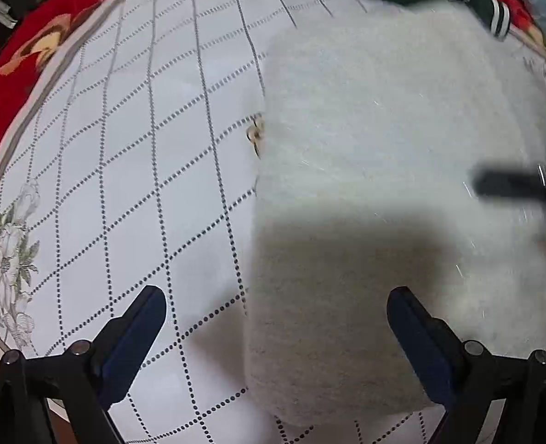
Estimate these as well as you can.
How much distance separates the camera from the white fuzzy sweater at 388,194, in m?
The depth is 0.198 meters.
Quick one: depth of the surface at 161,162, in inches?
8.6 inches or so.
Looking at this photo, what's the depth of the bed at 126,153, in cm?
About 22.2 centimeters.
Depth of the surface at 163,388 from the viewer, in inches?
Maybe 6.9 inches.
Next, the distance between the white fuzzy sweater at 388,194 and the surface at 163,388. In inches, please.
Best guess: 8.8 inches.
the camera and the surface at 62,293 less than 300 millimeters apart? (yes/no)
yes
